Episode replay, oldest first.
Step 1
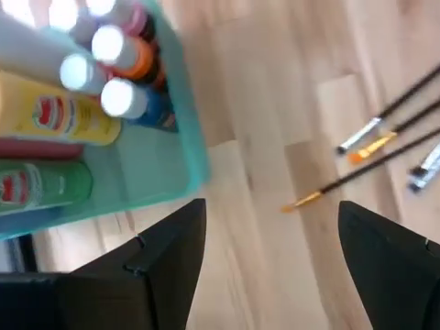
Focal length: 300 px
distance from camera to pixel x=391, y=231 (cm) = 7.6
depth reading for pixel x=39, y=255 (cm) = 38.0
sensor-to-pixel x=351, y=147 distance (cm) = 26.8
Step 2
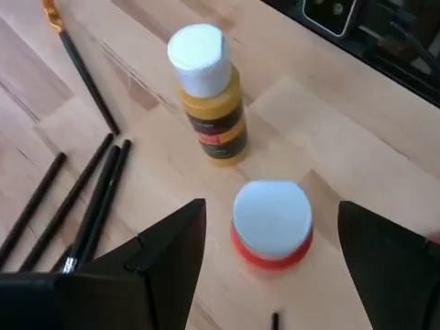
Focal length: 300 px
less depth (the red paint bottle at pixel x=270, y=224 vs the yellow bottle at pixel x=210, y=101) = red paint bottle
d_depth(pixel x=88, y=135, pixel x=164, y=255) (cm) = 18.2
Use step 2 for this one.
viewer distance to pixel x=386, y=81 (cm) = 22.9
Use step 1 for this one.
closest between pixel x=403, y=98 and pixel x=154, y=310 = pixel x=154, y=310
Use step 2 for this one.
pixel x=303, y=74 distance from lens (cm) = 24.3
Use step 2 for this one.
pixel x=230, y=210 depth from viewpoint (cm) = 20.6
